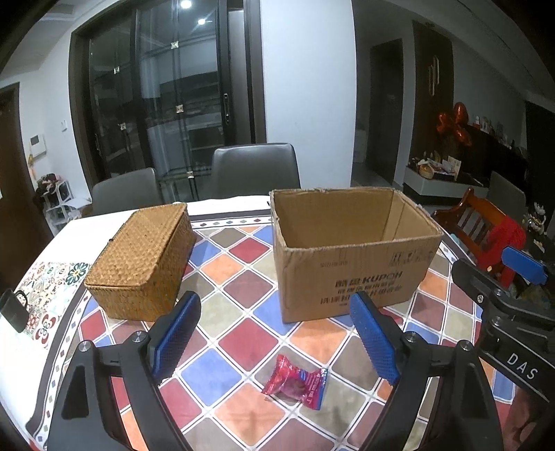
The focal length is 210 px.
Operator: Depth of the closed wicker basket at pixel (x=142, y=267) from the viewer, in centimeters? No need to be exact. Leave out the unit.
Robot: 29
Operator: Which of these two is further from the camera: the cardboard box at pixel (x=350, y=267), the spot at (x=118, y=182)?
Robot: spot at (x=118, y=182)
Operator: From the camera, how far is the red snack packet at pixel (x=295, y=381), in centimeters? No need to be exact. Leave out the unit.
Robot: 21
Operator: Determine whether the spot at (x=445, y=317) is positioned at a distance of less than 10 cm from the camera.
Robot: no
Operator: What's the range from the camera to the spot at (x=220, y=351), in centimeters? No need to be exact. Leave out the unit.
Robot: 27
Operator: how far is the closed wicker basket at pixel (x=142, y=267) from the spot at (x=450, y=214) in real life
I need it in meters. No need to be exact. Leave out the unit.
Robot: 1.00
